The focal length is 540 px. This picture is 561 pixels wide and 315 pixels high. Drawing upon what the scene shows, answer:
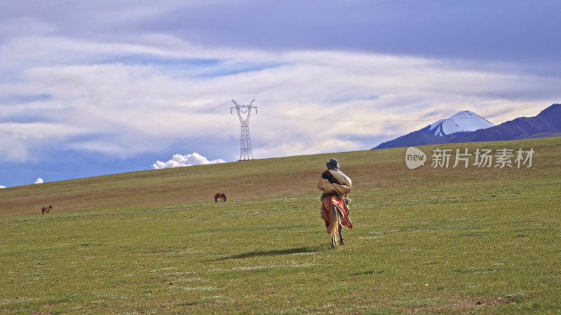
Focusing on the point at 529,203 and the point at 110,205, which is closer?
the point at 529,203

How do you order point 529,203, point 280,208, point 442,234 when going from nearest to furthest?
point 442,234
point 529,203
point 280,208

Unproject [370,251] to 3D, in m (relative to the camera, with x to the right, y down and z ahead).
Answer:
(2.96, 3.10, 17.62)

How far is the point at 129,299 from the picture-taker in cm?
1248

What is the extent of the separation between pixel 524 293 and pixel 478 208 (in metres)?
23.8

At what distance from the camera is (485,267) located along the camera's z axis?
13031 millimetres

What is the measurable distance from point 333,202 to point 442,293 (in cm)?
876

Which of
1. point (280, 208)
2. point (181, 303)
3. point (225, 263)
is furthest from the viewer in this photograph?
point (280, 208)

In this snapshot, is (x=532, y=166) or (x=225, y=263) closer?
(x=225, y=263)

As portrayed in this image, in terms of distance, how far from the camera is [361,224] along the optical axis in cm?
2866

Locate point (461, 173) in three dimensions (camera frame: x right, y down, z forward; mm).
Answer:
(26350, 2302, 78250)

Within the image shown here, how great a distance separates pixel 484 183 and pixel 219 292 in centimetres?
6040

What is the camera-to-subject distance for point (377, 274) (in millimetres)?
13391

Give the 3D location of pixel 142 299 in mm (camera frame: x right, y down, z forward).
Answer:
(-3208, 3289, 12422)

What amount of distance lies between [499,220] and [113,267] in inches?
661

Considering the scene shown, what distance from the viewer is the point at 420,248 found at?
17.3 meters

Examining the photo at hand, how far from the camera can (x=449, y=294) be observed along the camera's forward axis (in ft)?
34.5

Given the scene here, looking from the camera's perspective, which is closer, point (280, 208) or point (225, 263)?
point (225, 263)

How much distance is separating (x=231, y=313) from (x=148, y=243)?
693 inches

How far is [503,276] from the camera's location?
11.8 m

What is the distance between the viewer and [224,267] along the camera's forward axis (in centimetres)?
1666

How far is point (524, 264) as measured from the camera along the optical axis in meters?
13.1

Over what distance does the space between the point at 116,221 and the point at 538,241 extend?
3815 centimetres
